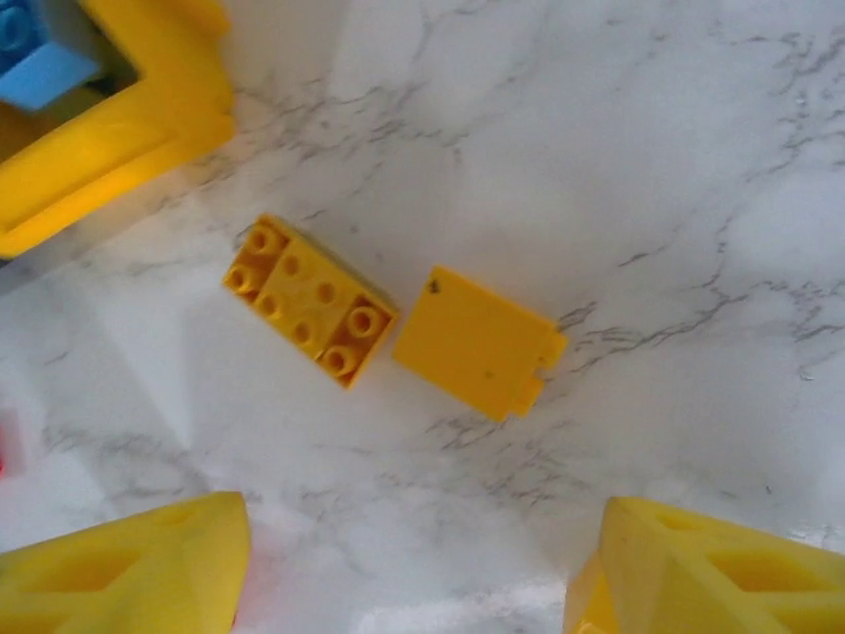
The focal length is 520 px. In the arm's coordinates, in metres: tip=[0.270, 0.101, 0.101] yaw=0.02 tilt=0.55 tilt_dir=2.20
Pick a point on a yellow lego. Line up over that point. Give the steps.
Yellow lego: pixel (468, 340)
Where the gripper would land: (513, 431)
Error right in the picture: about -0.007 m
Error up in the picture: about 0.031 m
Picture right, in the arm's axes = (cos(yaw), sin(yaw)) = (cos(0.02), sin(0.02)) = (1.000, 0.020)
Picture up, in the arm's axes = (-sin(yaw), cos(yaw)) = (-0.020, 1.000)
Move = error right * picture right + error up * picture up = -0.007 * (1.000, 0.020) + 0.031 * (-0.020, 1.000) = (-0.008, 0.031) m
Goal = tip + move = (0.270, 0.101) + (-0.008, 0.031) = (0.262, 0.132) m
Length of the move = sqrt((-0.008)^2 + 0.031^2) = 0.032 m
Lined up before the move (within 0.02 m)? 0.032 >= 0.02, so no
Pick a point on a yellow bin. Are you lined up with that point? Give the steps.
Yellow bin: pixel (172, 118)
Where the gripper would land: (513, 431)
Error right in the picture: about -0.107 m
Error up in the picture: about 0.105 m
Picture right, in the arm's axes = (cos(yaw), sin(yaw)) = (cos(0.02), sin(0.02)) = (1.000, 0.020)
Picture up, in the arm's axes = (-sin(yaw), cos(yaw)) = (-0.020, 1.000)
Move = error right * picture right + error up * picture up = -0.107 * (1.000, 0.020) + 0.105 * (-0.020, 1.000) = (-0.109, 0.103) m
Goal = tip + move = (0.270, 0.101) + (-0.109, 0.103) = (0.161, 0.204) m
Length of the move = sqrt((-0.109)^2 + 0.103^2) = 0.150 m
Lined up (within 0.02 m)? 0.150 >= 0.02, so no
